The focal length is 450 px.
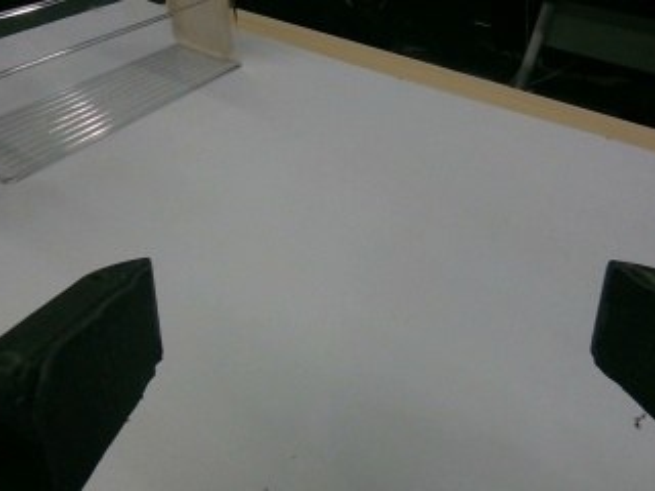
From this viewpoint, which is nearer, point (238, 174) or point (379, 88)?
point (238, 174)

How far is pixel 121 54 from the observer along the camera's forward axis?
476mm

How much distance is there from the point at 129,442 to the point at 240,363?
0.06m

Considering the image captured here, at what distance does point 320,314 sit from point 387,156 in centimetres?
16.1

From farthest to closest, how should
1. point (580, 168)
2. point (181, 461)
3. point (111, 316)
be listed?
point (580, 168) → point (181, 461) → point (111, 316)

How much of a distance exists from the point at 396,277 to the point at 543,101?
32.5cm

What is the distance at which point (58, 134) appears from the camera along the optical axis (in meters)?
0.37

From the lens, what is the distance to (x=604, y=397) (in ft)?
0.71

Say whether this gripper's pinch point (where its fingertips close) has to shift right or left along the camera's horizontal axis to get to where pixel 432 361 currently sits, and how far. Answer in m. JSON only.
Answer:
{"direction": "right", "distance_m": 0.044}

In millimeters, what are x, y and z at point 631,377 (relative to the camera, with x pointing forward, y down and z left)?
(81, 25, -56)

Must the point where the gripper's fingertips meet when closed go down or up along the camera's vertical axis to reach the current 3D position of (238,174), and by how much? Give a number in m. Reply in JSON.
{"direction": "up", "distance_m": 0.059}

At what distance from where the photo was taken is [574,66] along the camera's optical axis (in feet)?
5.47

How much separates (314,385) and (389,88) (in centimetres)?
31.7

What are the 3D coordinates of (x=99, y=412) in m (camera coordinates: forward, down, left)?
(0.069, 0.026, 0.035)

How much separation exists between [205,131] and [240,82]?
0.09m

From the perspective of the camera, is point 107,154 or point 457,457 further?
point 107,154

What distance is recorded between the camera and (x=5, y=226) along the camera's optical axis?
29.4 cm

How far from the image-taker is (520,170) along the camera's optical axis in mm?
345

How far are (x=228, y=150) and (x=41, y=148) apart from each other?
5.77 inches

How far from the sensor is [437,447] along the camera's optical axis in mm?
201

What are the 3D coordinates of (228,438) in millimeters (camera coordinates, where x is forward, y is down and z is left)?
(203, 88, 45)

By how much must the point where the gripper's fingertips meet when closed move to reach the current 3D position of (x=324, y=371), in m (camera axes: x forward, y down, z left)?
(0.114, 0.058, 0.012)

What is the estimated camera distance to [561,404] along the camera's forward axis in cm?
21.5

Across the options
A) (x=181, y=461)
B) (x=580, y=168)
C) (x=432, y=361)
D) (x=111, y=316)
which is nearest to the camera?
(x=111, y=316)

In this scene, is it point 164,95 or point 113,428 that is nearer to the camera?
point 113,428

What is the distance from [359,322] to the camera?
247mm

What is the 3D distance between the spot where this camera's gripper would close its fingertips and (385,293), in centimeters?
15.2
